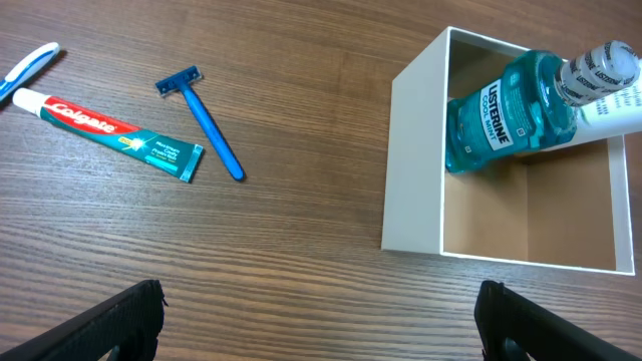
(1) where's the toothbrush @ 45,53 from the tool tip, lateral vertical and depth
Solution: 23.4 cm left; 4.9 cm up; 22.2 cm forward
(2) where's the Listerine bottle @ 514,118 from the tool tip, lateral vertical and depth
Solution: 15.0 cm right; 0.5 cm up; 17.7 cm forward
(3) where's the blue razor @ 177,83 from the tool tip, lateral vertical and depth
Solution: 13.1 cm left; 2.2 cm up; 23.2 cm forward
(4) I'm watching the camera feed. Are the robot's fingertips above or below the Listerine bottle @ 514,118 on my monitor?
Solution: below
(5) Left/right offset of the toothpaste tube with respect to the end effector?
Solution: 13.6 cm left
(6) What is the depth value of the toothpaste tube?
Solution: ~28.0 cm
